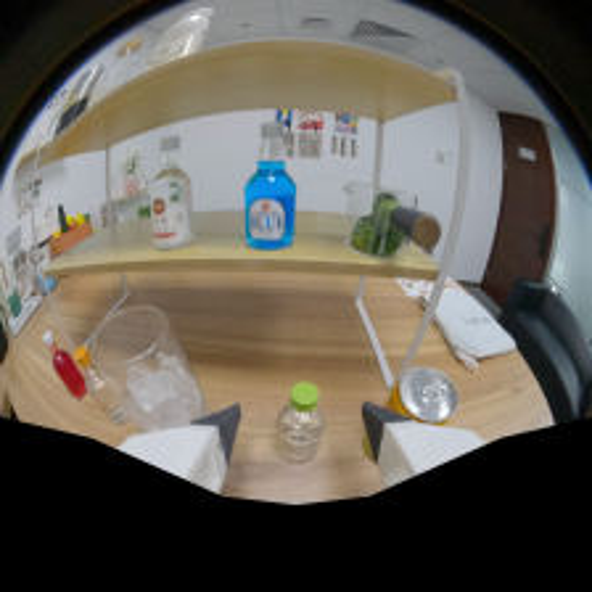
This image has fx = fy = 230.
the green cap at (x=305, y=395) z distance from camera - 5 inches
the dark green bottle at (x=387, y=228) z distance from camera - 6 inches
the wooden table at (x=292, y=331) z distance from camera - 13 inches
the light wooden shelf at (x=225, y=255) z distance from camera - 6 inches
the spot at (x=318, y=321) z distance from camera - 14 inches
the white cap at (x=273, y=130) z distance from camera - 5 inches
